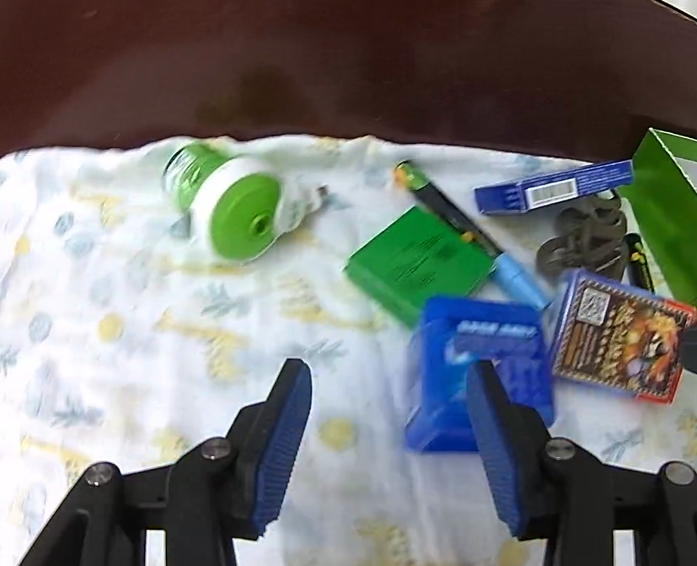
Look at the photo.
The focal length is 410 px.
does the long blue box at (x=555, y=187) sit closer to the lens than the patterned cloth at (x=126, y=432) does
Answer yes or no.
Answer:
No.
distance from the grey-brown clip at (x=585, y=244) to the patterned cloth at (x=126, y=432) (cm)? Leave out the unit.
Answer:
27.1
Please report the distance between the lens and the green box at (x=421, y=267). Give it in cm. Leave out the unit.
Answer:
21.4
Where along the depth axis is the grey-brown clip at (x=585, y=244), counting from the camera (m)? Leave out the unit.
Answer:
0.211
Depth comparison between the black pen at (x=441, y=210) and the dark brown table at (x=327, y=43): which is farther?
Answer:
black pen
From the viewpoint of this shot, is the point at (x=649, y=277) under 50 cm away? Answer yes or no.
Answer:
Yes.
